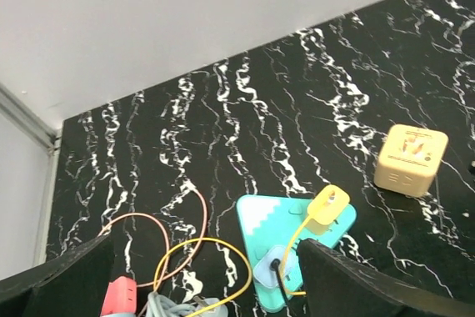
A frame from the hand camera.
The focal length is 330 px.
need to line the fingers up with the yellow plug at (412, 150), which way, left or right?

Right

What's the remaining forward stroke to the yellow plug at (412, 150)?

Approx. 186 mm

